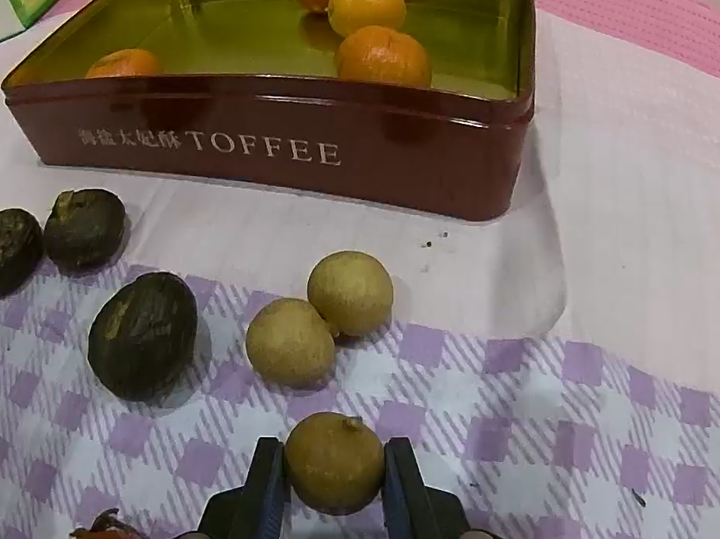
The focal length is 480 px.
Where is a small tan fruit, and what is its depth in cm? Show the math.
Location: (332, 456)
Endpoints: (334, 413), (334, 515)
Span in pixels = 515 − 413 = 102 px
Actual span ≈ 2.5 cm
Depth = focal length × actual span ÷ span in pixels = 480 × 2.5 ÷ 102 = 11.8 cm
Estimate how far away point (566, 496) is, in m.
0.106
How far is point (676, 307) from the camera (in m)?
0.139
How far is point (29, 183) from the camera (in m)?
0.202
